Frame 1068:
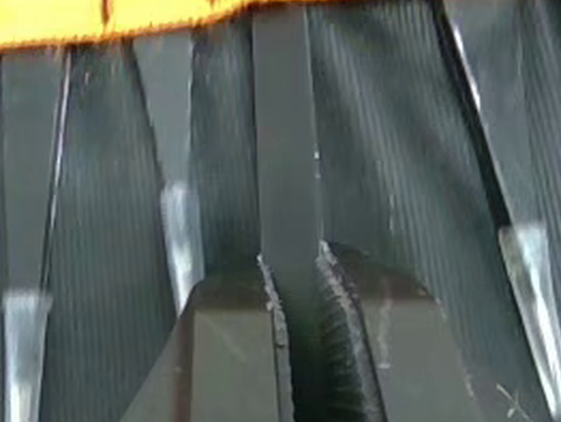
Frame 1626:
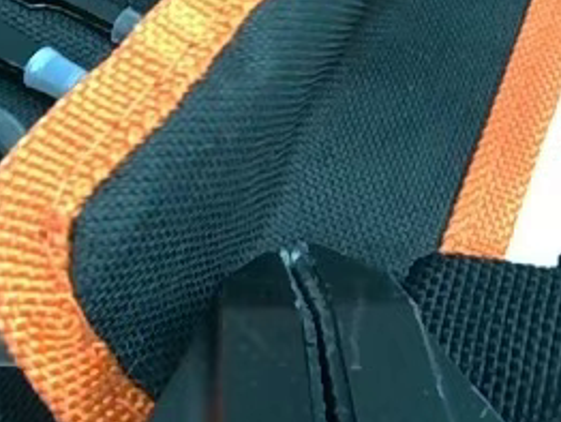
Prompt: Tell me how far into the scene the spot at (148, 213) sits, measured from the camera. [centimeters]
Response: 9.3 centimeters

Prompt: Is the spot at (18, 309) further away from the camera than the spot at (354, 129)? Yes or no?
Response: no

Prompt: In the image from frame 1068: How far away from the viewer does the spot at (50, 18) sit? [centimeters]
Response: 11.9 centimeters

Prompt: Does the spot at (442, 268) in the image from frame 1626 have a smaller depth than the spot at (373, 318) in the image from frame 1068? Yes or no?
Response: no

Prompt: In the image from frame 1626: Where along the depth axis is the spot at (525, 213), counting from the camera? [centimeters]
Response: 12.3 centimeters

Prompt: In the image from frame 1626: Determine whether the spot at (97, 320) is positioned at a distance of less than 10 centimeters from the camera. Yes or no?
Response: yes

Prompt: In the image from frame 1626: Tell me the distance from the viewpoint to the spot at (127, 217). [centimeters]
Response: 9.2 centimeters

